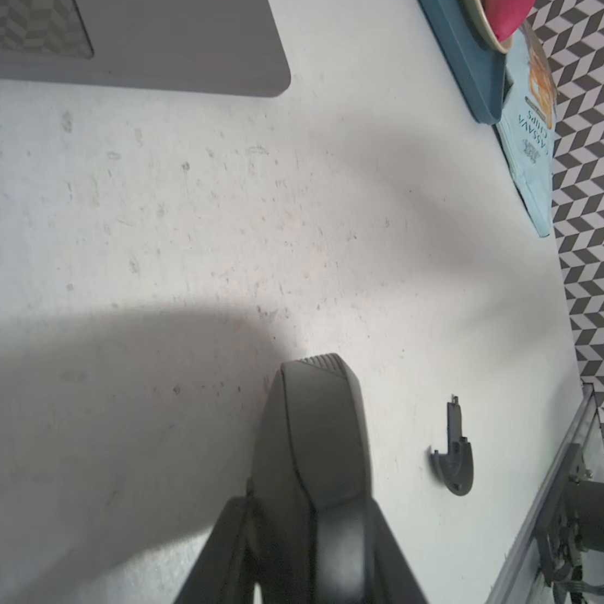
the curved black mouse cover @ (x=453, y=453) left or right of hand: right
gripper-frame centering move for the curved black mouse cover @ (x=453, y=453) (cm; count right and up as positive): [11.8, -10.3]
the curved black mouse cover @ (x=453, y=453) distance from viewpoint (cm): 23.1
